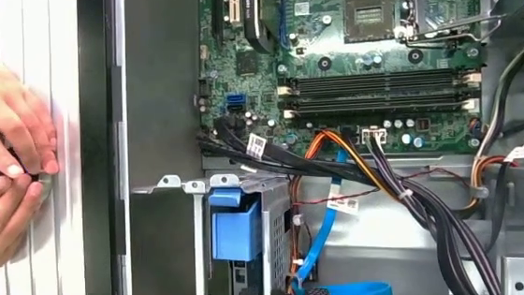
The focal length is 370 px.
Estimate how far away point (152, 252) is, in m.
0.258
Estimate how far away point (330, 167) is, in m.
0.271
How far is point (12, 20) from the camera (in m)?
0.445
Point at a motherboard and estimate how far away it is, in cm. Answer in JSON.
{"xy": [326, 32], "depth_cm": 32.7}
